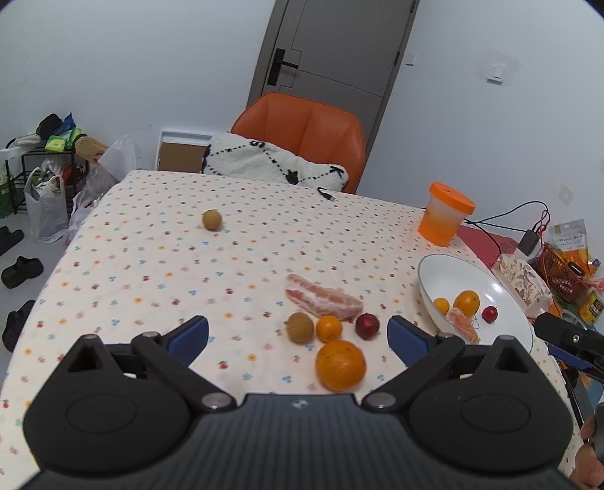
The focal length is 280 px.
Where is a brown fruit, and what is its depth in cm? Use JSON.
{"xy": [300, 326], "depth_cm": 24.4}
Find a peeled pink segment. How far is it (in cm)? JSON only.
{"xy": [322, 301], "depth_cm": 27.6}
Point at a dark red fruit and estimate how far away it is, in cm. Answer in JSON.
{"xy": [367, 326], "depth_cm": 26.5}
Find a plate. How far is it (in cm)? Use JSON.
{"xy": [437, 275], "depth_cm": 37.8}
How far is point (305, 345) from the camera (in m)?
0.249
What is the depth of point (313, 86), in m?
1.498
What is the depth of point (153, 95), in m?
1.291
